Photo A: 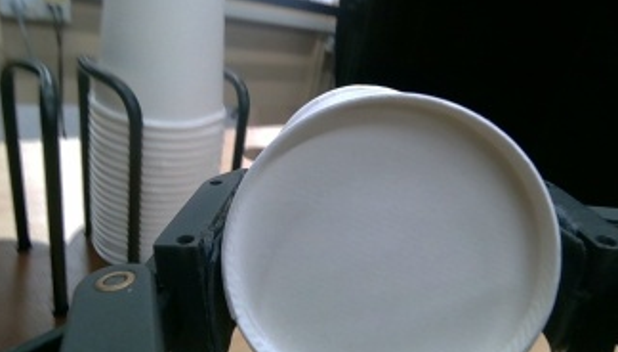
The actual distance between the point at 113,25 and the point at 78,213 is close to 7in.
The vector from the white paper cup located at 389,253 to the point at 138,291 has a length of 2in.
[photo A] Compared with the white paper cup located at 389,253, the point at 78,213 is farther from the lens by 10in.
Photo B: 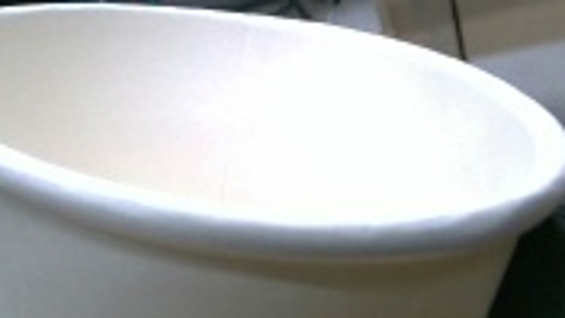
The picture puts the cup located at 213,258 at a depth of 2in.
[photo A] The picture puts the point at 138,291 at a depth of 3in.
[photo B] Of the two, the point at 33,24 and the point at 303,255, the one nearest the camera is the point at 303,255.
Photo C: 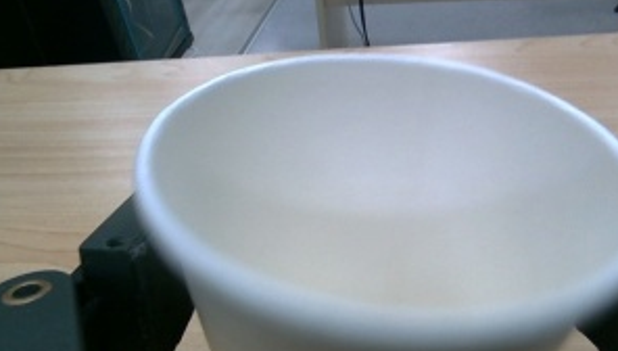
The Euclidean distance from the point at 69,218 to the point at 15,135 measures 4in.
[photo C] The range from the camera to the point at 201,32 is 90in.
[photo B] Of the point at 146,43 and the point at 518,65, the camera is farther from the point at 518,65.
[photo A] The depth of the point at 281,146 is 3in.
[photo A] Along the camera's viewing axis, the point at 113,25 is 8in out.
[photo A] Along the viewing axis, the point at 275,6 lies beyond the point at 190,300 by 63in.
